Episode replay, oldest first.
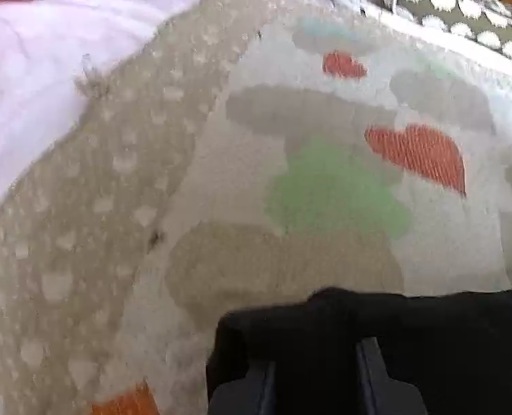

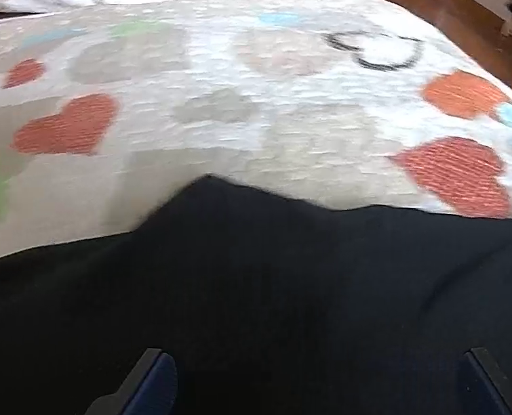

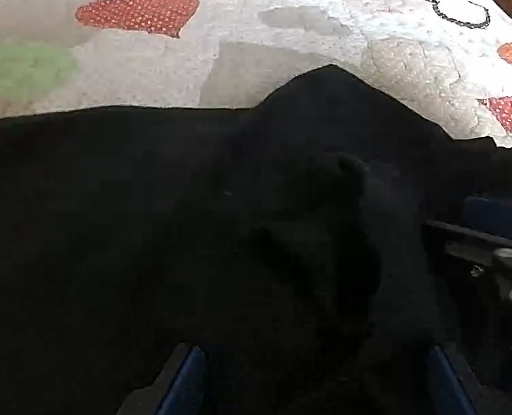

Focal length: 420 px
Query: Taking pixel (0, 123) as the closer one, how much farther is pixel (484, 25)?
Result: roughly 21.5 cm
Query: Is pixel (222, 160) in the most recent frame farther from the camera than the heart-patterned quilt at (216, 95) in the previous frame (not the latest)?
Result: no
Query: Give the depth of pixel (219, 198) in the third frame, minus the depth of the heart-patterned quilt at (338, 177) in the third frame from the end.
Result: -14.1 cm
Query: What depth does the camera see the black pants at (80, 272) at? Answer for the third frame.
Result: roughly 11.6 cm
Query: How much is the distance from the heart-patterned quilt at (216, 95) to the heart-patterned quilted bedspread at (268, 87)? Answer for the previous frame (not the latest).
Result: roughly 4.5 cm
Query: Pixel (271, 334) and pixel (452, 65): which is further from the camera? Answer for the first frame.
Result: pixel (452, 65)
